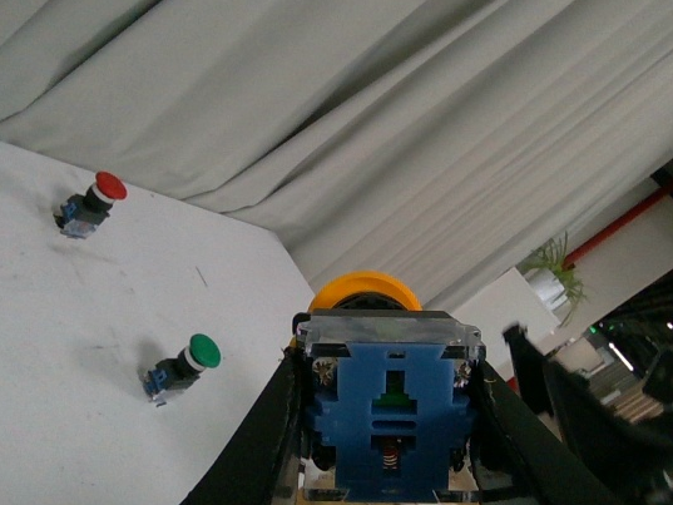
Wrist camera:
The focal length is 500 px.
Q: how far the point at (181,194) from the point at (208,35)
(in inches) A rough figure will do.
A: 12 in
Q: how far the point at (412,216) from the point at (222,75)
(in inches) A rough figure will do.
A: 29 in
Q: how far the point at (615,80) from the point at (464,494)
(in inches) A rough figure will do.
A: 54 in
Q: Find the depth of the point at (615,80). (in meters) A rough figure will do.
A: 1.21 m
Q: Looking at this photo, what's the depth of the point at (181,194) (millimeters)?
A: 806 mm
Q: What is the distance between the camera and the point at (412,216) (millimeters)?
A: 1259 mm
